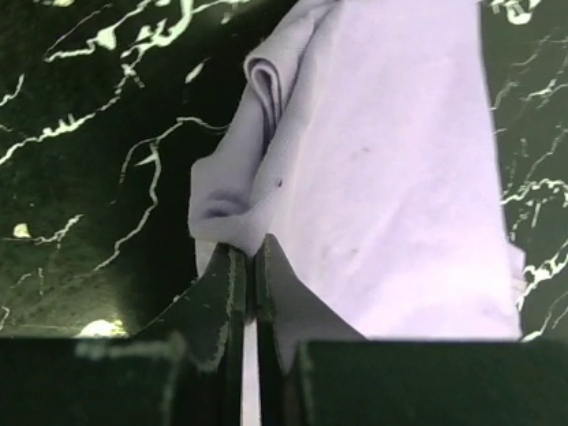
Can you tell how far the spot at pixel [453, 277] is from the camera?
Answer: 11.8 in
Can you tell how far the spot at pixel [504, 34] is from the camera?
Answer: 12.7 in
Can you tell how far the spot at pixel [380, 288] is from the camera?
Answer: 10.9 in
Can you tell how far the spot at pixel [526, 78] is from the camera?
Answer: 13.5 in
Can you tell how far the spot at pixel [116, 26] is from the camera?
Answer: 8.1 in
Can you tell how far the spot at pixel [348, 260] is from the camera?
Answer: 10.3 in
